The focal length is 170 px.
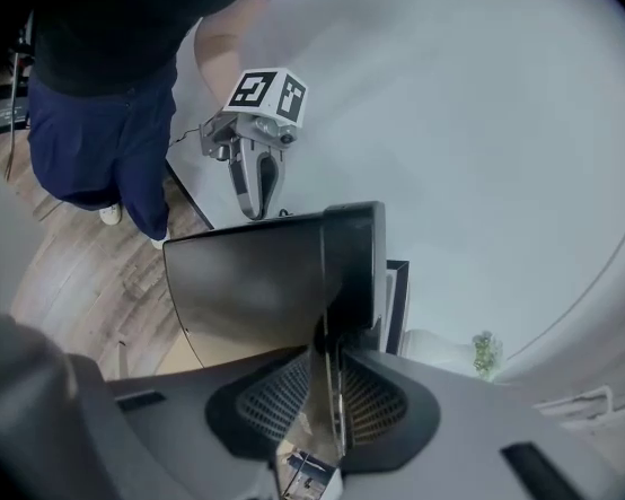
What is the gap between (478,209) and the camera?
0.365m

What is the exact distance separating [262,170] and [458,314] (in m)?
1.052

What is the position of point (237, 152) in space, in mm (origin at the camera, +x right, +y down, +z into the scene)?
(-94, -121, 192)

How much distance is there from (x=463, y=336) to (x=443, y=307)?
418 mm

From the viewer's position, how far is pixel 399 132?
0.356m

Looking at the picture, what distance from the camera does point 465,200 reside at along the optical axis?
374 millimetres

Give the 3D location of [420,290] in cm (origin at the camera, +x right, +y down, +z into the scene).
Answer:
(50.4, 18.6, 69.3)

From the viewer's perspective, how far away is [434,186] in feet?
1.313

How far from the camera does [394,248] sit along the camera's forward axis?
0.609 metres

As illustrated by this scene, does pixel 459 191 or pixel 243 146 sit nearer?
pixel 243 146

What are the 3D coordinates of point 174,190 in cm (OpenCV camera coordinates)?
(-86.1, -38.3, 89.2)

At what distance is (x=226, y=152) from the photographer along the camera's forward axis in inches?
8.65

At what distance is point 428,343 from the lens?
361 millimetres

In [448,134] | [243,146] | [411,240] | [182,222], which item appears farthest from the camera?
[182,222]

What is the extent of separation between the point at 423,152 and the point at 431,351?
1.726 ft

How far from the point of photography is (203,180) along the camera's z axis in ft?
2.591

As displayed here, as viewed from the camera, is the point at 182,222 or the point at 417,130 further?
the point at 182,222

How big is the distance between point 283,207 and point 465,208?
0.655 metres

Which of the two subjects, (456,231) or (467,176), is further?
(456,231)

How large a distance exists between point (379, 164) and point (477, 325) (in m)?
1.029

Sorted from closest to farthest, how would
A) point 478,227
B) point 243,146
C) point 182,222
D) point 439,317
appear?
point 243,146
point 478,227
point 439,317
point 182,222

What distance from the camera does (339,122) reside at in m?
0.405
